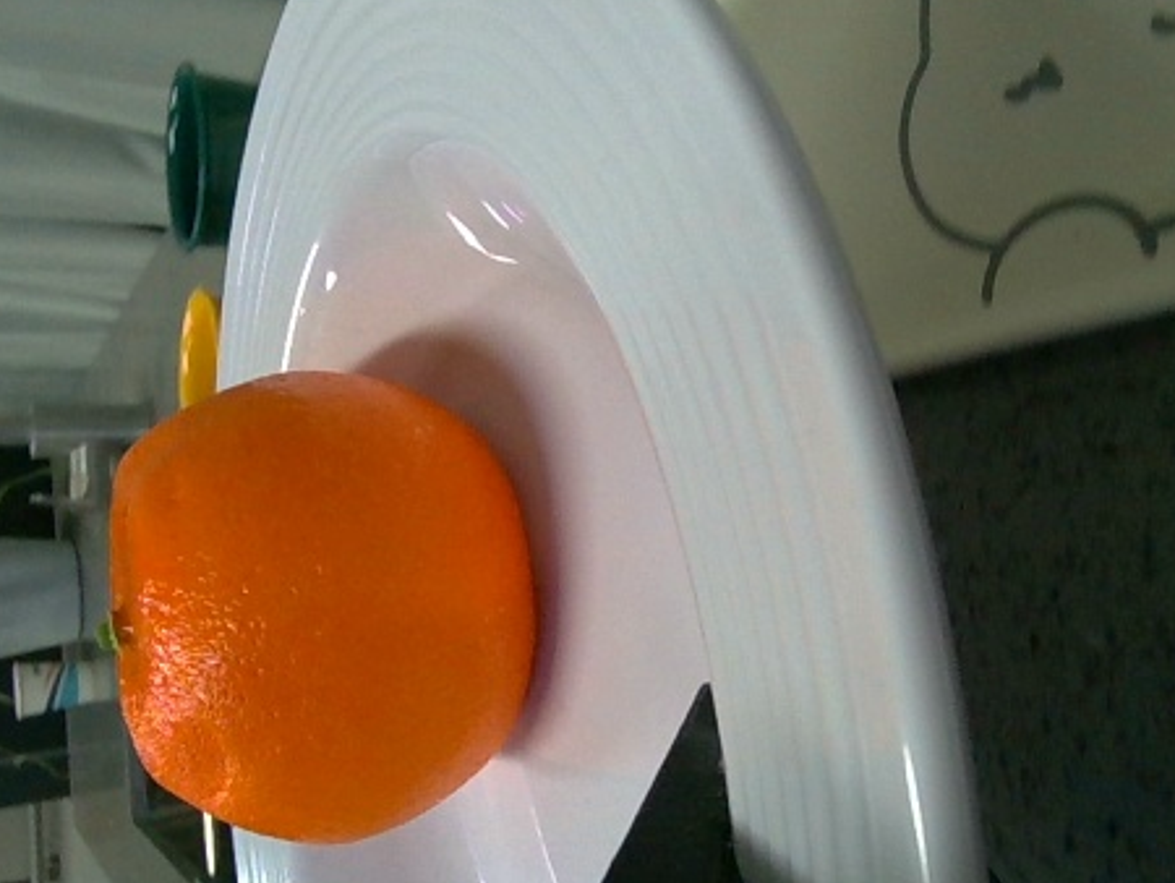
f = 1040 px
Input: the orange near <322, 573> how wide
[centimeters]
Output: 5.9
Input: Checking: how far is the orange near <322, 573> from my camera right now (centimeters)?
Output: 13.8
